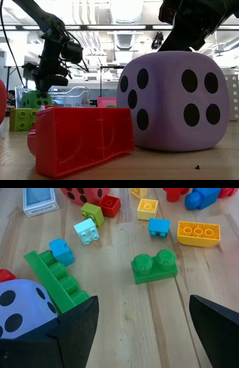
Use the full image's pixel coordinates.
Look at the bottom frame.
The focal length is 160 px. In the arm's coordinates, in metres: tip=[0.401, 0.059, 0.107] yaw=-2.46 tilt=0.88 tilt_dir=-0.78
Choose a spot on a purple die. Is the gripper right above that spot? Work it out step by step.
Purple die: pixel (9, 308)
Where the gripper would land: (153, 335)
Offset right in the image ≈ -0.136 m
Offset up in the image ≈ 0.014 m
Image right, in the arm's axes = (cos(yaw), sin(yaw)) = (cos(-2.46), sin(-2.46)) = (-0.777, -0.630)
Image up, in the arm's axes = (-sin(yaw), cos(yaw)) = (0.630, -0.777)
Move = offset right × image right + offset up × image up = -0.136 × (-0.777, -0.630) + 0.014 × (0.630, -0.777) = (0.114, 0.075) m
Target = tip + move = (0.401, 0.059) + (0.114, 0.075) = (0.515, 0.134) m
Distance to move = √(0.114² + 0.075²) = 0.136 m
Lined up (within 0.02 m)? 0.136 ≥ 0.02, so no
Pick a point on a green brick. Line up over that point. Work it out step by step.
Green brick: pixel (154, 266)
Where the gripper would land: (153, 335)
Offset right in the image ≈ 0.007 m
Offset up in the image ≈ 0.087 m
Image right, in the arm's axes = (cos(yaw), sin(yaw)) = (cos(-2.46), sin(-2.46)) = (-0.777, -0.630)
Image up, in the arm's axes = (-sin(yaw), cos(yaw)) = (0.630, -0.777)
Move = offset right × image right + offset up × image up = 0.007 × (-0.777, -0.630) + 0.087 × (0.630, -0.777) = (0.049, -0.072) m
Target = tip + move = (0.401, 0.059) + (0.049, -0.072) = (0.450, -0.013) m
Distance to move = √(0.049² + (-0.072)²) = 0.087 m
Lined up before moving (within 0.02 m)? 0.087 ≥ 0.02, so no
